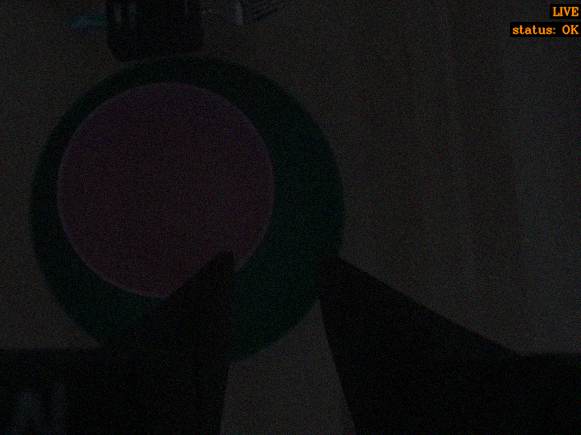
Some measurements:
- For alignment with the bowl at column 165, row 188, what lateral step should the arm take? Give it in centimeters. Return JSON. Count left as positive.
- {"left_cm": 7.6}
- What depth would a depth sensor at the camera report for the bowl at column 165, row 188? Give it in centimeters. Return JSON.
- {"result_cm": 33.9}
